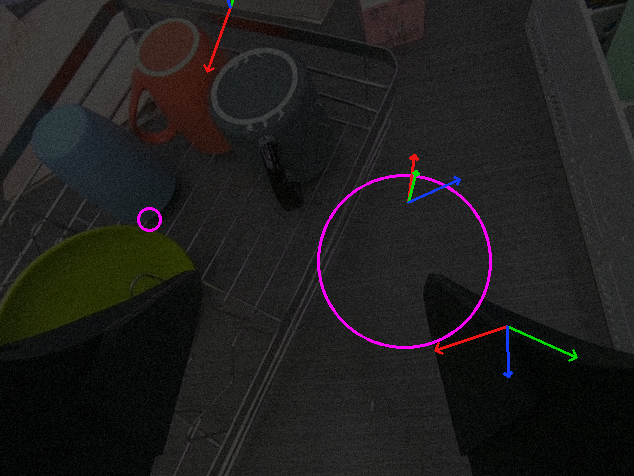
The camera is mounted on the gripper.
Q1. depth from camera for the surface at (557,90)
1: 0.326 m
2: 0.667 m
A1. 1

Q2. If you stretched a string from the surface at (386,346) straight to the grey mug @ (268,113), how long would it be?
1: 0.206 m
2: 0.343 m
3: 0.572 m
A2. 1

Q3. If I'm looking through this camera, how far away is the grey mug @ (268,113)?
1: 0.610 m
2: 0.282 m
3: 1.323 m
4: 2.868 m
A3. 2

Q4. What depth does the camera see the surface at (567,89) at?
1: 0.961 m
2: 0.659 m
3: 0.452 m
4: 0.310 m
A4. 4

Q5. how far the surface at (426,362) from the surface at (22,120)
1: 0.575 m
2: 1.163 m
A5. 1

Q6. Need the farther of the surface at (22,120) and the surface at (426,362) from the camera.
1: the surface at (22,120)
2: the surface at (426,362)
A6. 1

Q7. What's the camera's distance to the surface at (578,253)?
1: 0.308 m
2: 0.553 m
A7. 1

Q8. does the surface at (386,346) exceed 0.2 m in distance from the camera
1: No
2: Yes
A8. 2

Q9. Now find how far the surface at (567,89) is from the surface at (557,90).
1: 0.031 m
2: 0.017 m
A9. 2

